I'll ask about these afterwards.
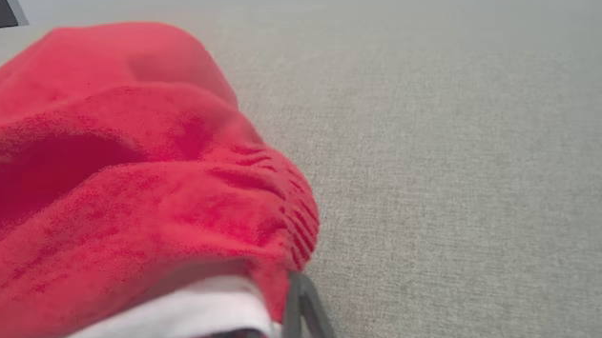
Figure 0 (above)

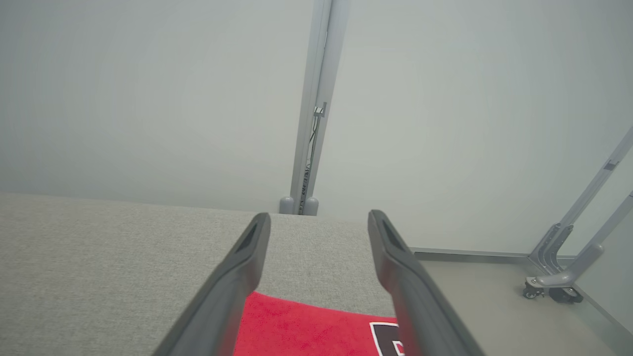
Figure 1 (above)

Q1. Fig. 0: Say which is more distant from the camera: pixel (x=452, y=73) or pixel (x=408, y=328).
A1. Pixel (x=452, y=73).

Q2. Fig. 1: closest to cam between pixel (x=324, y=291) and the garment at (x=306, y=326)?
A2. The garment at (x=306, y=326).

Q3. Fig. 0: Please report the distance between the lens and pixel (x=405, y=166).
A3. Approx. 216 mm.

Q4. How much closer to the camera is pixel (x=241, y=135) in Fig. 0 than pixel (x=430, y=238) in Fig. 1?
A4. 738 mm.

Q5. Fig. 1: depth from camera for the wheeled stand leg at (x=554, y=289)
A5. Approx. 869 mm.

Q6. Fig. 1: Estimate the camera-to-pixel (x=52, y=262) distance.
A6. Approx. 230 mm.

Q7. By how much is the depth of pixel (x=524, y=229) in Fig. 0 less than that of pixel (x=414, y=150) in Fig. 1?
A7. 493 mm.

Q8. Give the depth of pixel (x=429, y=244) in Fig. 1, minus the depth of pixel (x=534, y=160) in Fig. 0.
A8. 669 mm.

